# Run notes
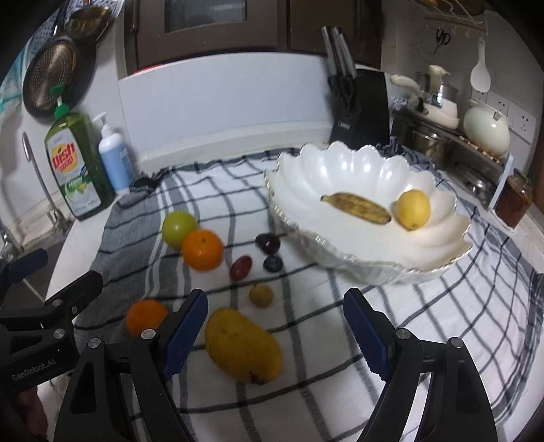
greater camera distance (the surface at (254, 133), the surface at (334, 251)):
The surface at (254, 133).
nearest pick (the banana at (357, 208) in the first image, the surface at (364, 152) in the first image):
The banana at (357, 208) in the first image.
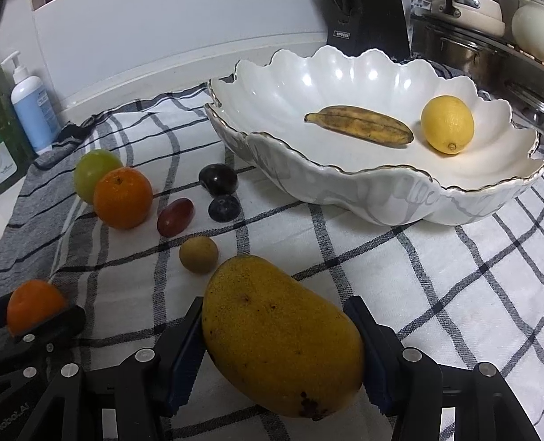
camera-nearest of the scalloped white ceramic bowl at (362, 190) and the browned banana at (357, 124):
The scalloped white ceramic bowl.
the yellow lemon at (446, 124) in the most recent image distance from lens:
192 mm.
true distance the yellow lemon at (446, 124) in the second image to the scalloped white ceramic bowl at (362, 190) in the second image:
150 mm.
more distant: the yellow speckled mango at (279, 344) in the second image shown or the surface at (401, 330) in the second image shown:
The surface at (401, 330) in the second image shown.
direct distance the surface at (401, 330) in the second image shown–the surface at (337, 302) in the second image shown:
39 mm.
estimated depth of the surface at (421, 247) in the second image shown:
160 mm.
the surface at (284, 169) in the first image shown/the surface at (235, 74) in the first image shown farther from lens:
The surface at (235, 74) in the first image shown.
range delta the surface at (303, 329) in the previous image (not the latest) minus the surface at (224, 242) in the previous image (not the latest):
-82 mm.
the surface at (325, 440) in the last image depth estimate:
91 mm.
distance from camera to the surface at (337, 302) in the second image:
141 mm.
